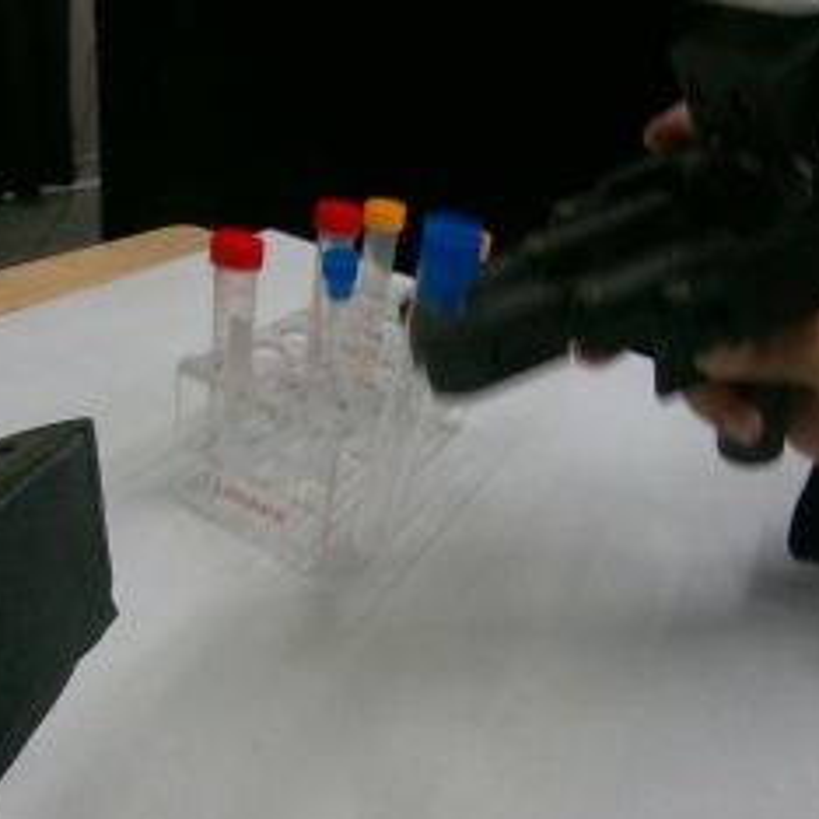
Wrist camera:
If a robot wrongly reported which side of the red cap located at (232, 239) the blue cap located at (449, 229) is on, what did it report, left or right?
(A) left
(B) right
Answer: A
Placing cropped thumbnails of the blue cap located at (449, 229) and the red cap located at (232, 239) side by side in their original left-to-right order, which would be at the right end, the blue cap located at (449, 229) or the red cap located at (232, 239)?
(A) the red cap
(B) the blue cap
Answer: B
